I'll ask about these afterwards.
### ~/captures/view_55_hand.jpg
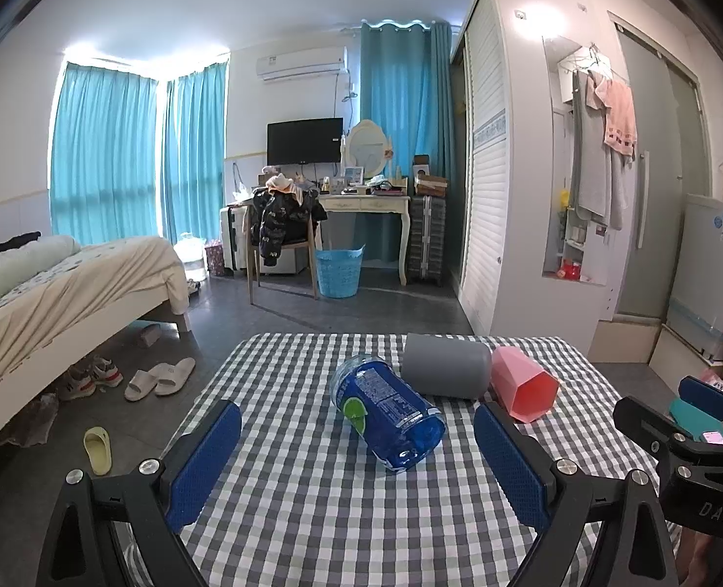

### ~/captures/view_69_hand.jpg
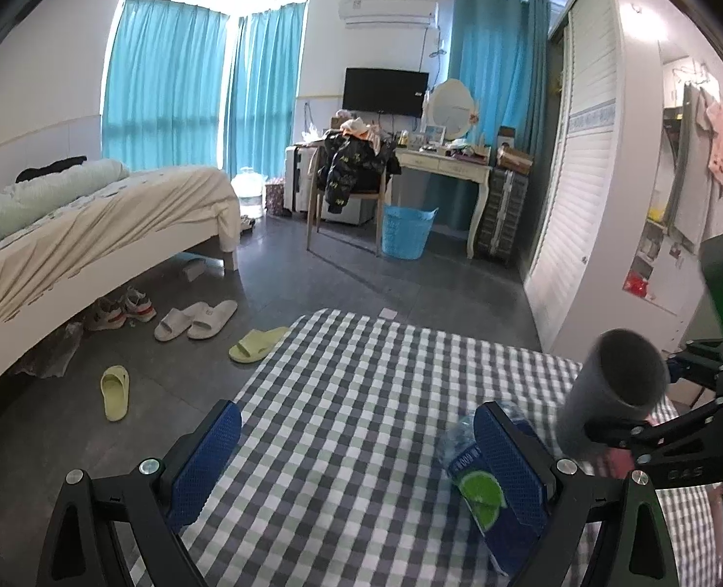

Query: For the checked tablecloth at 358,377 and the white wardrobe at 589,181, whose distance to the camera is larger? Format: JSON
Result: {"estimate": "white wardrobe"}
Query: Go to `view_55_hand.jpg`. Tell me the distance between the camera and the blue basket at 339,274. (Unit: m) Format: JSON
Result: {"estimate_m": 2.05}
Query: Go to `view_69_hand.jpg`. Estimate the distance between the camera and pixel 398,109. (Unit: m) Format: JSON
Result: {"estimate_m": 2.20}
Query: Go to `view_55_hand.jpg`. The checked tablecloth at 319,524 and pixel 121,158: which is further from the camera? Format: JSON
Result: {"estimate": "pixel 121,158"}
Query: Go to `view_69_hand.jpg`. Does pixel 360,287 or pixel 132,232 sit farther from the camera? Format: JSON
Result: {"estimate": "pixel 360,287"}
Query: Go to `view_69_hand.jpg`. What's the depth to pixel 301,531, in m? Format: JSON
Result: {"estimate_m": 0.14}
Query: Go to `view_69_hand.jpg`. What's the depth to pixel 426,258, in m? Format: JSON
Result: {"estimate_m": 2.03}
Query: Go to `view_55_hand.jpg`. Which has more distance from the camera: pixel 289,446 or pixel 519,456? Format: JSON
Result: {"estimate": "pixel 289,446"}
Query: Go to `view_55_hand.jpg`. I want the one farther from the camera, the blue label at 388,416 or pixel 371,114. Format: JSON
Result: {"estimate": "pixel 371,114"}
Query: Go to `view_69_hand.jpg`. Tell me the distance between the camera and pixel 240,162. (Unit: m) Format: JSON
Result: {"estimate_m": 3.08}
